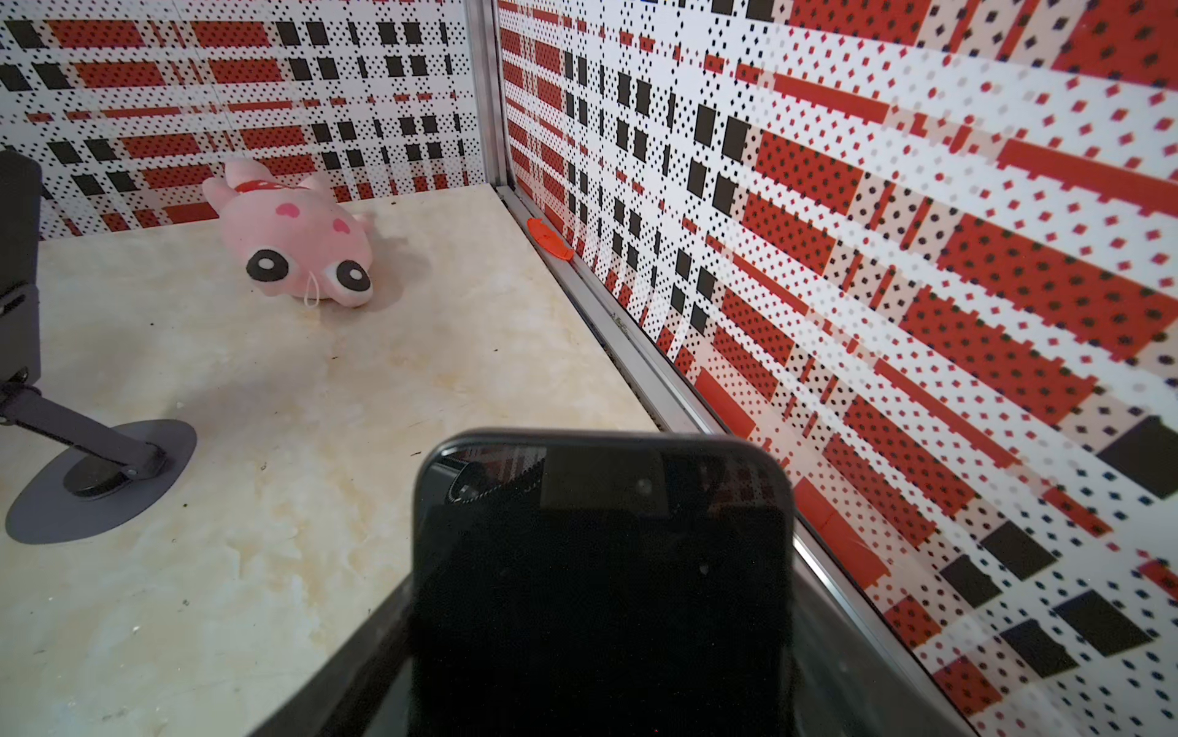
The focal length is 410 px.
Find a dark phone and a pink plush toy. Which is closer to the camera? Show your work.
Dark phone: pixel (578, 515), depth ≈ 7.4 cm
Pink plush toy: pixel (300, 247), depth ≈ 35.1 cm
Comparison: 7.4 < 35.1
Answer: dark phone
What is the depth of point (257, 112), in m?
0.521
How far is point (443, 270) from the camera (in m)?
0.448
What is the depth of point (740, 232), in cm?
28.2
